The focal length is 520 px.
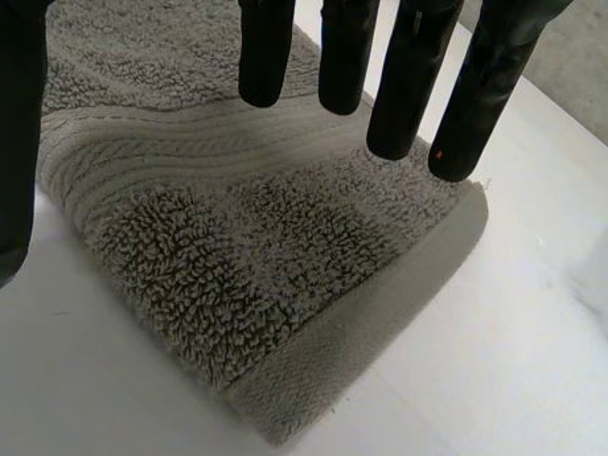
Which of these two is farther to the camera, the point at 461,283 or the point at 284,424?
the point at 461,283

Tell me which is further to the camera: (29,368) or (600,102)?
(600,102)

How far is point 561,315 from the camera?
262 millimetres

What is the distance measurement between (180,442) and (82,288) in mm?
47

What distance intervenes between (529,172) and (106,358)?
0.340m

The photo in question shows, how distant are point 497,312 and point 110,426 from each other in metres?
0.174

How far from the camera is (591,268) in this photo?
0.322m

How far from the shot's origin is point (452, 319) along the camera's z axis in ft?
0.691

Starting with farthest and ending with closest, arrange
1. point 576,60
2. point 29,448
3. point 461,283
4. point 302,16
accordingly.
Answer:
point 576,60 > point 302,16 > point 461,283 > point 29,448

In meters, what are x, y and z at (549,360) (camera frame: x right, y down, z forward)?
(0.104, 0.057, 0.230)

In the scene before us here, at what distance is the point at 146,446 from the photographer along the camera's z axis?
11.6 centimetres

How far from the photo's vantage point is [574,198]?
398 millimetres

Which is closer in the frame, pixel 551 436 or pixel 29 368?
pixel 29 368

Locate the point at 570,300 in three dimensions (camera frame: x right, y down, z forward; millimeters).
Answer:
(136, 38, 278)

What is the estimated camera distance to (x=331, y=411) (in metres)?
0.148

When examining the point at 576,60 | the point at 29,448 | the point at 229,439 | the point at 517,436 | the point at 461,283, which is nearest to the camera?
the point at 29,448

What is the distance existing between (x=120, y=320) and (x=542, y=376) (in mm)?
173

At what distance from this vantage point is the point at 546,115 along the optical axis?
54.4 centimetres

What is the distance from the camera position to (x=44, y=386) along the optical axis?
11.3cm

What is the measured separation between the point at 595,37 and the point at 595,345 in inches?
17.30

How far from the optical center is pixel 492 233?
28.1 cm

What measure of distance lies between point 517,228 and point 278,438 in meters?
0.219

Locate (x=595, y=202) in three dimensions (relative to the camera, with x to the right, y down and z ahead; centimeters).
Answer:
(22.4, -1.9, 42.2)
